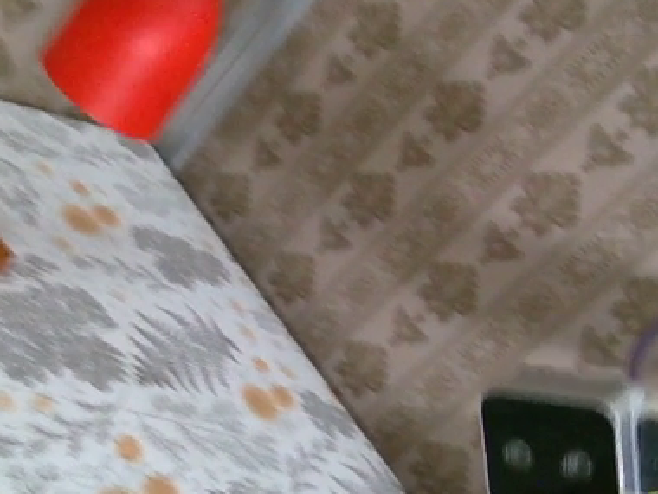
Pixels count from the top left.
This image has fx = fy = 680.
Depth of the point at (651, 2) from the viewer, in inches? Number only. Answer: 26.2
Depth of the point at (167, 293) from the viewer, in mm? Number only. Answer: 636
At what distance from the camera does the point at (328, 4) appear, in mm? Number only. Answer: 823
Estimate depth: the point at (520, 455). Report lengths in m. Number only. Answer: 0.201
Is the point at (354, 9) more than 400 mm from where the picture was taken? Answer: Yes
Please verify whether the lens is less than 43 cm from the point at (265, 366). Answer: No
